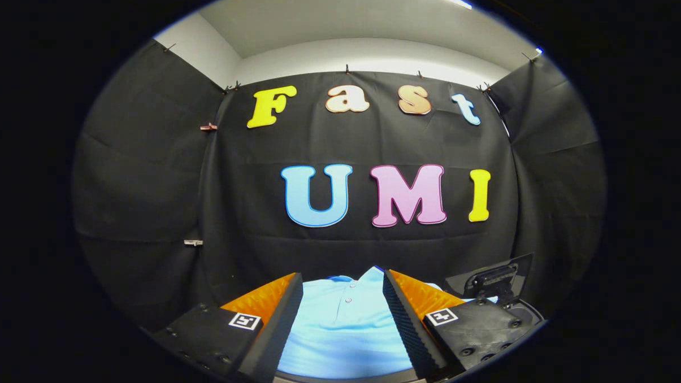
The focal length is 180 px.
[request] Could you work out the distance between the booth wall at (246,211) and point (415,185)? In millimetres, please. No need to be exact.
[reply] 842 millimetres
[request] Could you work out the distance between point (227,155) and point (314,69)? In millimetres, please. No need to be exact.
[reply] 891 millimetres
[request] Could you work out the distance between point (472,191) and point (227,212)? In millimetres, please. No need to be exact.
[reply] 1306 millimetres
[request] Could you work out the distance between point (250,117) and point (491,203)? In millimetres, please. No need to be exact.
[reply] 1521 millimetres
